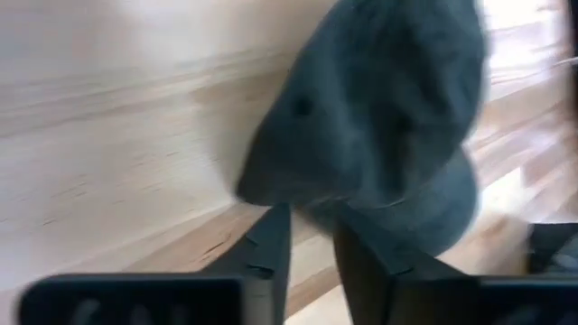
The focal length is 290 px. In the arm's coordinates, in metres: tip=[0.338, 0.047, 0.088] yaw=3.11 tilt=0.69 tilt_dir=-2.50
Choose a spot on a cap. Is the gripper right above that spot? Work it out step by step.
Cap: pixel (379, 108)
Spot straight below the gripper: (229, 202)
Gap right in the picture ≈ 0.049 m
Gap up in the picture ≈ 0.050 m
Picture right, in the arm's axes = (cos(yaw), sin(yaw)) = (cos(3.11), sin(3.11)) = (-1.000, 0.032)
Picture up, in the arm's axes = (-sin(yaw), cos(yaw)) = (-0.032, -1.000)
Move = gap right * picture right + gap up * picture up = 0.049 * (-1.000, 0.032) + 0.050 * (-0.032, -1.000) = (-0.051, -0.048) m
New position = tip + move = (0.338, 0.047) + (-0.051, -0.048) = (0.287, -0.001) m
Distance to move = sqrt((-0.051)^2 + (-0.048)^2) = 0.070 m
Lined up (within 0.02 m)? 0.070 >= 0.02, so no
